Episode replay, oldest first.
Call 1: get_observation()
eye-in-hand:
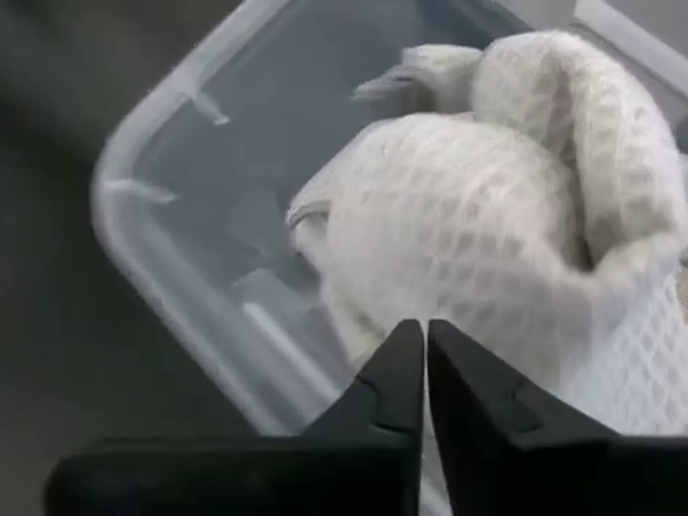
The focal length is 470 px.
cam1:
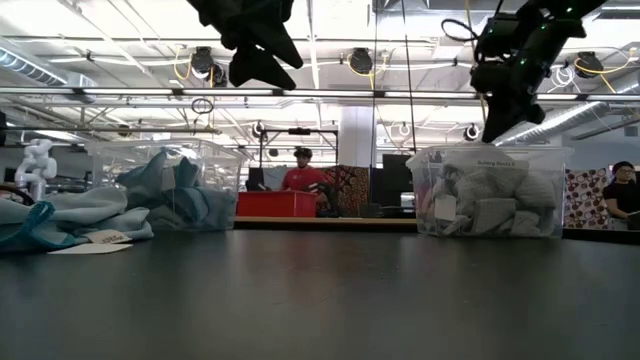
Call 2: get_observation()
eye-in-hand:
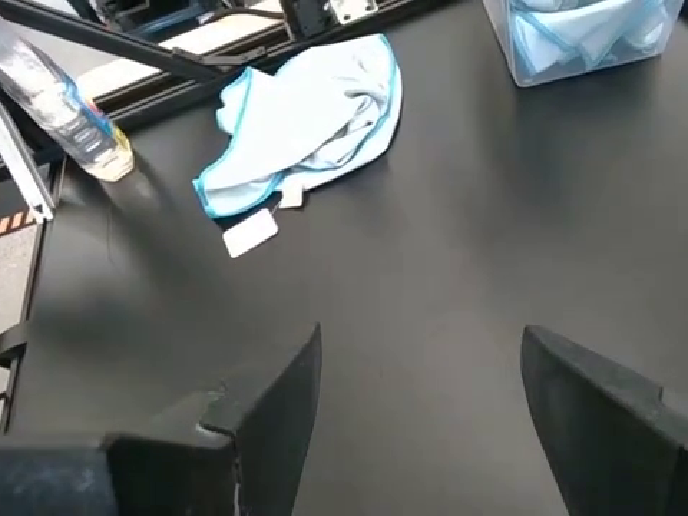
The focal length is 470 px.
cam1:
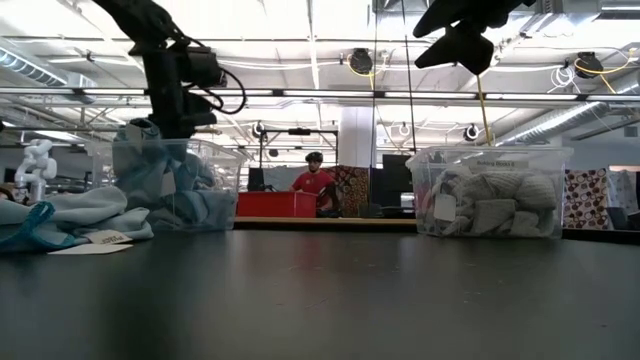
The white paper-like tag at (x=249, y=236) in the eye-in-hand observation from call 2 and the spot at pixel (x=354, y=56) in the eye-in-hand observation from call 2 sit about 249 mm from each other.
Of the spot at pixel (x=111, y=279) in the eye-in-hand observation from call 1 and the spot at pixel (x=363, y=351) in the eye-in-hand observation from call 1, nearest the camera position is the spot at pixel (x=363, y=351) in the eye-in-hand observation from call 1.
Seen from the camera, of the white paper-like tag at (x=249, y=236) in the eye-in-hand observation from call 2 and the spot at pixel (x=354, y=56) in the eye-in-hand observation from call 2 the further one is the spot at pixel (x=354, y=56) in the eye-in-hand observation from call 2.
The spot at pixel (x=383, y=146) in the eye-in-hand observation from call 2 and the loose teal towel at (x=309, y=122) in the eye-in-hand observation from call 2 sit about 78 mm from each other.
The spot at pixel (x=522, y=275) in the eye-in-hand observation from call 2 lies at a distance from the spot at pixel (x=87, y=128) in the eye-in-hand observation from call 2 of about 464 mm.
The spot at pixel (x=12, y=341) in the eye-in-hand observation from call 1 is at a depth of 320 mm.
